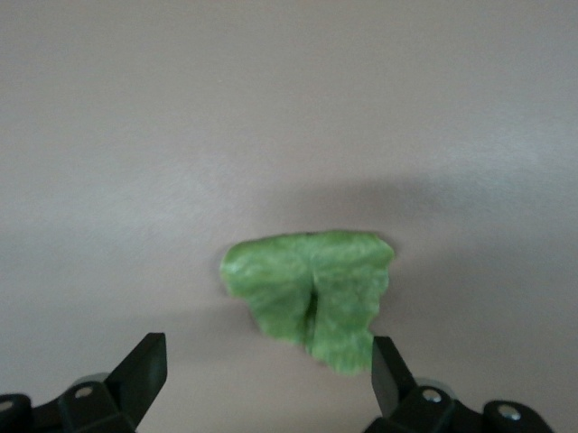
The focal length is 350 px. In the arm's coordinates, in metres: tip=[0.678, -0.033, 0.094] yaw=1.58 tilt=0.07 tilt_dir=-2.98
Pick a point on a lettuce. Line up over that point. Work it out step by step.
Lettuce: at (312, 293)
Spot straight below the gripper: (278, 304)
Offset right in the image: about 0.023 m
Offset up in the image: about 0.007 m
Image right, in the arm's axes = (cos(yaw), sin(yaw)) = (cos(1.58), sin(1.58)) = (-0.009, 1.000)
Image up, in the arm's axes = (-sin(yaw), cos(yaw)) = (-1.000, -0.009)
Move = offset right * image right + offset up * image up = 0.023 * (-0.009, 1.000) + 0.007 * (-1.000, -0.009) = (-0.007, 0.023) m
Goal = tip + move = (0.678, -0.033) + (-0.007, 0.023) = (0.671, -0.010) m
Length of the move = sqrt((-0.007)^2 + 0.023^2) = 0.024 m
Already lined up (within 0.02 m)? 0.024 >= 0.02, so no
